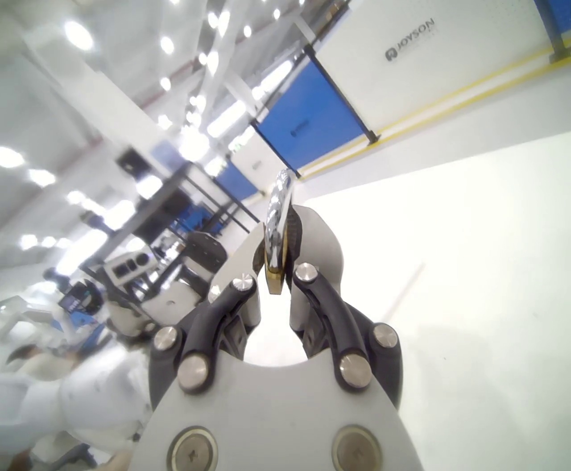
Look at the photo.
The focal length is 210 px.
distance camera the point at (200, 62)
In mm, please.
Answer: around 4367 mm
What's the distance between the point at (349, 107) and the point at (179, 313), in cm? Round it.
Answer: around 252 cm
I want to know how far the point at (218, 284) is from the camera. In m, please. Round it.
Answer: around 0.09 m
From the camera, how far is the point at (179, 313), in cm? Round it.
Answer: around 24 cm
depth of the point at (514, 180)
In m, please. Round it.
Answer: around 0.26 m
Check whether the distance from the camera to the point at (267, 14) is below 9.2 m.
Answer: yes
